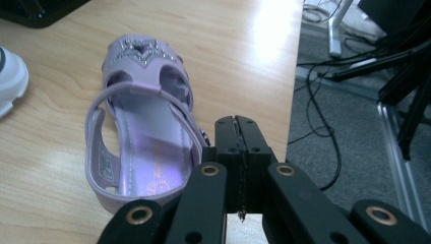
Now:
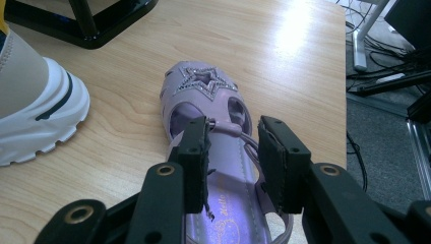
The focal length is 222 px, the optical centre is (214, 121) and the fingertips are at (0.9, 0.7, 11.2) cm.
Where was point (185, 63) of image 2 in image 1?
[126, 36]
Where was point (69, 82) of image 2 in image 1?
[1, 56]
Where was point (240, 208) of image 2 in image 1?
[174, 171]
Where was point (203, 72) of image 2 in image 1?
[143, 44]
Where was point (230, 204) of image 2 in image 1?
[164, 168]
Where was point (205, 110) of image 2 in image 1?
[136, 76]
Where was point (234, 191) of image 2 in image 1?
[170, 156]
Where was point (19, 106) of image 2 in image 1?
out of view
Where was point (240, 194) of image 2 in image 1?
[176, 158]
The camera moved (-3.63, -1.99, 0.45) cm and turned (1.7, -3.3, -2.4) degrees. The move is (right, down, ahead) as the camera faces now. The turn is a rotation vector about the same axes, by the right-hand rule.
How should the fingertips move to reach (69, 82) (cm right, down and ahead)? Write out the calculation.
Same point in image 1: (1, 56)
Lens distortion: small
With the camera's turn undone = (1, 56) rotated by (-1.7, 3.3, 2.4) degrees = (28, 58)
Disparity in x = 28 − 69 = -41 px
Pixels from centre = 28 − 214 = -186 px
Depth = (focal length × move right − pixels from centre × move ahead) / disparity = (222 × (-3.63) − (-186) × 0.45) / (-41) = (-805.86 − (-83.7)) / (-41) = -722.16 / (-41) = 17.6 cm
Right of the camera = (x − centre x) × depth / focal length = (69 − 214) × 17.6 / 222 = -11.5 cm
Down from the camera = (y − centre y) × depth / focal length = (82 − 121) × 17.6 / 222 = -3.1 cm
From the fingertips = (right, down, depth) − fingertips = (-11.5, -3.1, 17.6) − (0.9, 0.7, 11.2) = (-12.4, -3.8, 6.4) cm
Would the fingertips close on that exact spot? no
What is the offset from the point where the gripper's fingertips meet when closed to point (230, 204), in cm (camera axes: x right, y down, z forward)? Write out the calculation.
Same point in image 1: (164, 168)
Lens distortion: small
With the camera's turn undone = (164, 168) rotated by (-1.7, 3.3, 2.4) degrees = (175, 172)
Disparity in x = 175 − 230 = -55 px
Pixels from centre = 175 − 214 = -39 px
Depth = (focal length × move right − pixels from centre × move ahead) / disparity = (222 × (-3.63) − (-39) × 0.45) / (-55) = (-805.86 − (-17.55)) / (-55) = -788.31 / (-55) = 14.3 cm
Right of the camera = (x − centre x) × depth / focal length = (230 − 214) × 14.3 / 222 = 1.0 cm
Down from the camera = (y − centre y) × depth / focal length = (204 − 121) × 14.3 / 222 = 5.3 cm
From the fingertips = (right, down, depth) − fingertips = (1.0, 5.3, 14.3) − (0.9, 0.7, 11.2) = (0.1, 4.6, 3.1) cm
Would the fingertips close on that exact spot? no
